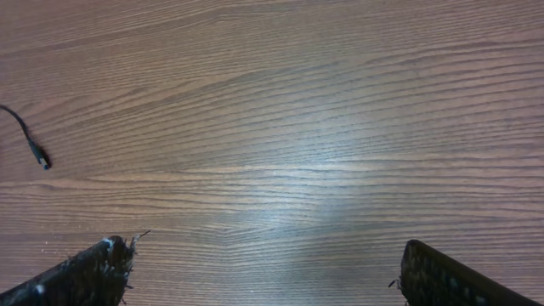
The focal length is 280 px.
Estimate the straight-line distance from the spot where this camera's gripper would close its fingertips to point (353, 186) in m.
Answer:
0.231

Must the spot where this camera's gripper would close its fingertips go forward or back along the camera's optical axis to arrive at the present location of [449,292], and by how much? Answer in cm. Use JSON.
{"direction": "back", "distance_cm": 2.4}

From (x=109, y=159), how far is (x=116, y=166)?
0.016m

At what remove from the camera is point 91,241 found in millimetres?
357

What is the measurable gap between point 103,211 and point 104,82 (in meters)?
0.183

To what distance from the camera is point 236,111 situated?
0.349 metres

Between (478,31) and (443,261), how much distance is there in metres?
0.343

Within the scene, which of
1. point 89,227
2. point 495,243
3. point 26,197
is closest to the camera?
point 495,243

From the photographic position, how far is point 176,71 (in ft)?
1.235

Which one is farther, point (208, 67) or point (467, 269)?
point (208, 67)

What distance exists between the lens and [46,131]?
0.402m

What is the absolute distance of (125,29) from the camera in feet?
1.334

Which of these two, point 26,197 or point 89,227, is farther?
point 26,197

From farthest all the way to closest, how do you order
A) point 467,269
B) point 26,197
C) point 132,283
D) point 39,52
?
point 39,52, point 26,197, point 132,283, point 467,269

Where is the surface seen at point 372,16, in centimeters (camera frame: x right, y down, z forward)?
(12.6, -16.6, 33.6)

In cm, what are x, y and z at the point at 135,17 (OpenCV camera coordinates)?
(-20.0, -20.0, 40.7)

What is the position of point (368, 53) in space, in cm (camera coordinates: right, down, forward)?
(11.8, -11.7, 32.9)

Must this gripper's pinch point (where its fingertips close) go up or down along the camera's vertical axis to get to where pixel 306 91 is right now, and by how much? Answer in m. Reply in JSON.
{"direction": "up", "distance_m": 0.108}

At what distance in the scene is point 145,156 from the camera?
14.29 inches

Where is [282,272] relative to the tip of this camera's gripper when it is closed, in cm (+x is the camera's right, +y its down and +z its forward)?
(1.4, 9.9, 21.1)

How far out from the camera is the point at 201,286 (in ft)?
1.052

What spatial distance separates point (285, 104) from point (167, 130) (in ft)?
0.523

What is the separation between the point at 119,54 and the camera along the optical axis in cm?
40.1

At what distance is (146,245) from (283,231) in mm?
173

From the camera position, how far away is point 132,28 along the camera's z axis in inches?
15.92

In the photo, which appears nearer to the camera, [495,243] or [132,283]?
[495,243]

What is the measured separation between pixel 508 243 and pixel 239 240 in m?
0.276
